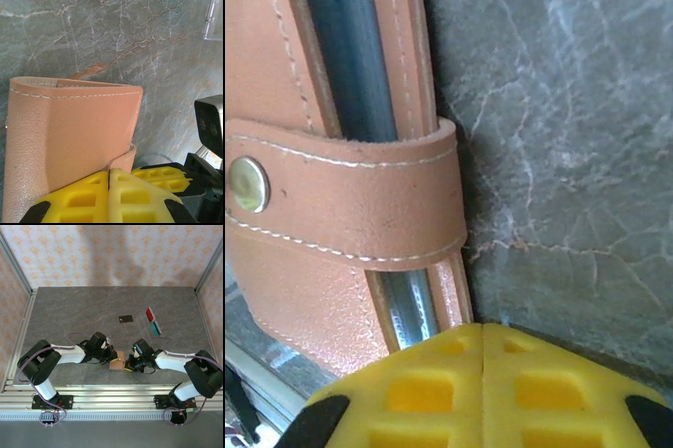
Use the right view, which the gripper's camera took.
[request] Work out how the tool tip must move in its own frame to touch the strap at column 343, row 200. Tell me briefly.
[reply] 0.022 m left, 0.039 m up and 0.007 m back to reach the strap at column 343, row 200.
